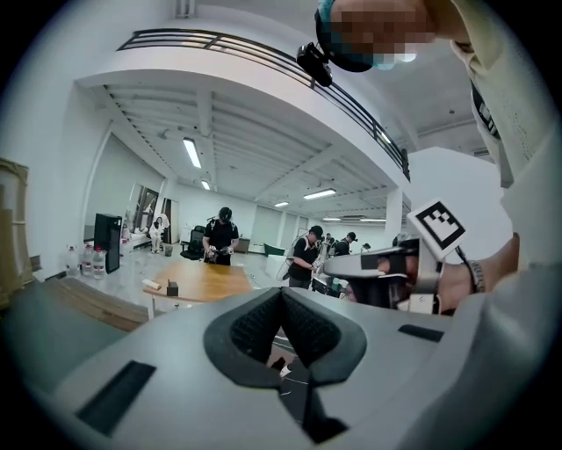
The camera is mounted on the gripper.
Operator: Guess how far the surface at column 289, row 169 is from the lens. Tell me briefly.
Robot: Roughly 2.93 m.
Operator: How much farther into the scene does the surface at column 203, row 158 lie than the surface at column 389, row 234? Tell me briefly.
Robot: Estimated 0.64 m.
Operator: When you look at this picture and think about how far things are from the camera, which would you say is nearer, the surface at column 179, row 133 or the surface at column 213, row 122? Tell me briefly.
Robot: The surface at column 213, row 122 is nearer.
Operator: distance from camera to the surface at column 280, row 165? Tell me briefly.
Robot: Approximately 2.85 m.
